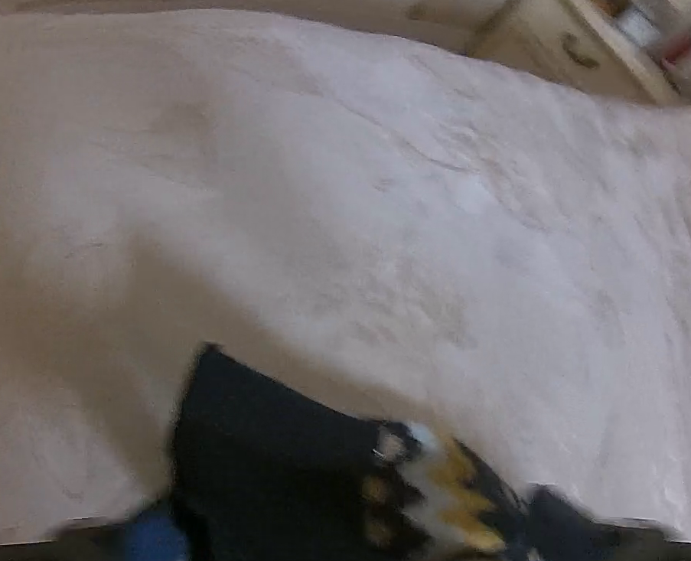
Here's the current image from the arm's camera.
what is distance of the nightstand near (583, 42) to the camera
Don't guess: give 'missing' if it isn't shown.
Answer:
Looks like 127.1 centimeters.
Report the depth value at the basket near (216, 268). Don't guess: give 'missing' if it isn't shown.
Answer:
missing
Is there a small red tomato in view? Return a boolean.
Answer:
false
